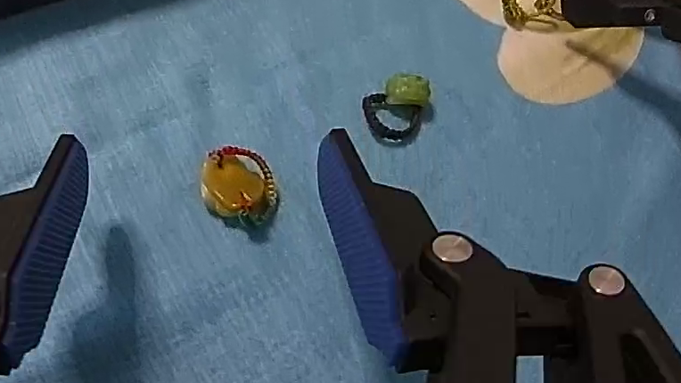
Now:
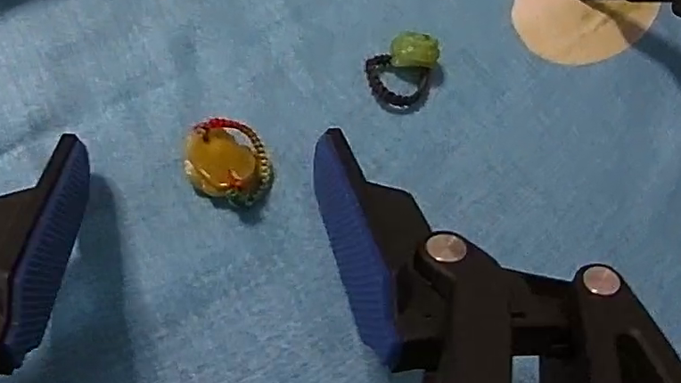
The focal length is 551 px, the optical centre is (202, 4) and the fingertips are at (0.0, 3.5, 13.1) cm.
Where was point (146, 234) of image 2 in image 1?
[163, 250]
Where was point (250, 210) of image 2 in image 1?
[259, 230]
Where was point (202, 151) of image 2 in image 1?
[216, 175]
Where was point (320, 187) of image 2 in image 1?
[325, 192]
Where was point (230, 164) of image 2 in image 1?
[241, 187]
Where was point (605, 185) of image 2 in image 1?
[583, 212]
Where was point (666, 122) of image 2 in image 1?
[642, 155]
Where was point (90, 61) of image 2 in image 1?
[112, 93]
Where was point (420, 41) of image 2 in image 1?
[413, 81]
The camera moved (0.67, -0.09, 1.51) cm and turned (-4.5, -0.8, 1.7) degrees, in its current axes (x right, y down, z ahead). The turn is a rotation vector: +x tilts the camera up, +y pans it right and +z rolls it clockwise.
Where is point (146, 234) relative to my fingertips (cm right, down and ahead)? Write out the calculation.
In image 1: (163, 250)
Lens distortion: too large to triangulate
Depth by eye ~ 11.9 cm
Right of the camera ~ -1.3 cm
Down from the camera ~ 5.3 cm
From the fingertips = (right, down, depth) - fingertips = (-1.3, 5.3, 11.9) - (0.0, 3.5, 13.1) = (-1.3, 1.8, -1.2) cm
Between the fingers? maybe
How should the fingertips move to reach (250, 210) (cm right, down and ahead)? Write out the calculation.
In image 1: (259, 230)
Lens distortion: too large to triangulate
Depth by eye ~ 12.5 cm
Right of the camera ~ 1.2 cm
Down from the camera ~ 4.9 cm
From the fingertips = (right, down, depth) - fingertips = (1.2, 4.9, 12.5) - (0.0, 3.5, 13.1) = (1.2, 1.4, -0.6) cm
Between the fingers? maybe
